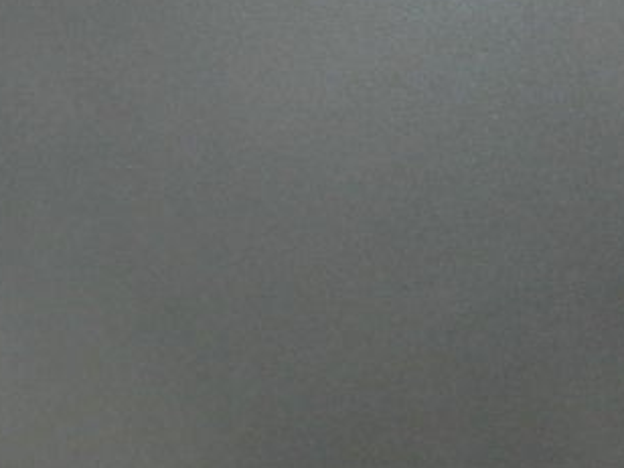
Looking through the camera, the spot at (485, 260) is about 274 mm away.
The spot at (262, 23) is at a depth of 296 mm.
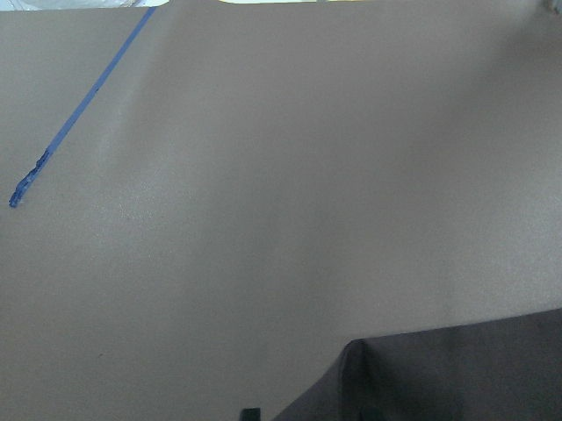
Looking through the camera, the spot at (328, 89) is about 312 mm away.
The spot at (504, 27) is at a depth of 310 mm.
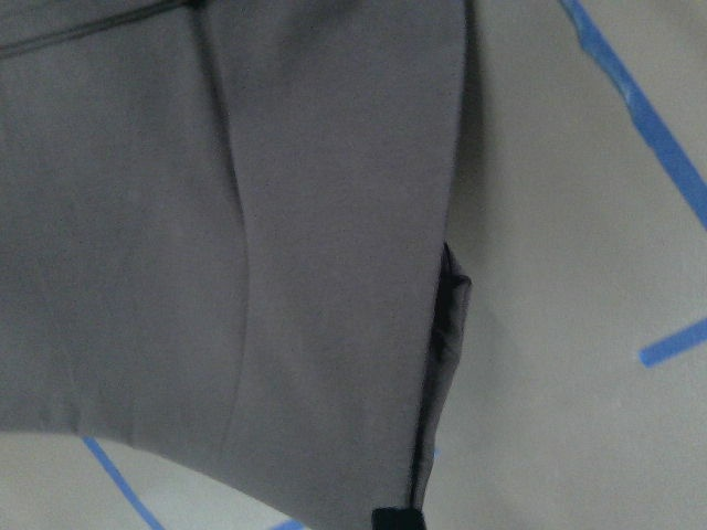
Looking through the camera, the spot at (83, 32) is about 266 mm away.
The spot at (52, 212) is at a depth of 299 mm.
